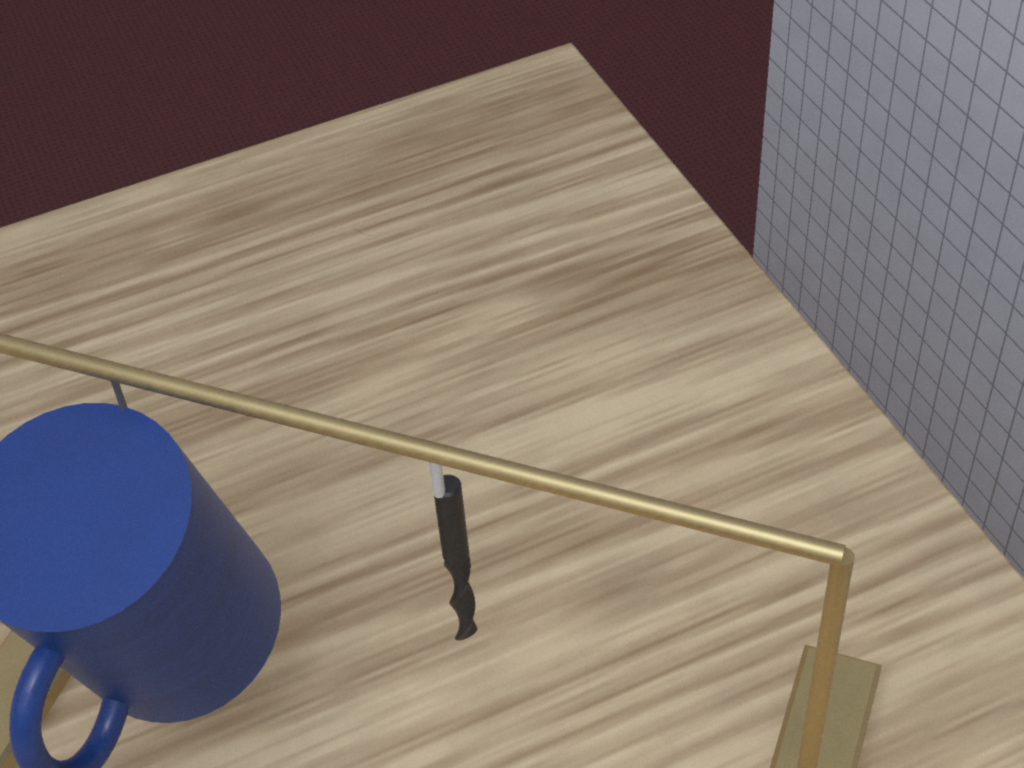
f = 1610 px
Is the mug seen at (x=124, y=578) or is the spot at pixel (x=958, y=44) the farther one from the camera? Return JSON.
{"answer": "spot at pixel (x=958, y=44)"}
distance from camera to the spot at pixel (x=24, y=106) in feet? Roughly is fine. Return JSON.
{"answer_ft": 8}
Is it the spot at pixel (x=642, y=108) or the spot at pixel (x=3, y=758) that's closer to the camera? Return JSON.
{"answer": "spot at pixel (x=3, y=758)"}
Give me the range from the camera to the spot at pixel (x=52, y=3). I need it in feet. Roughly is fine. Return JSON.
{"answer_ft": 9}
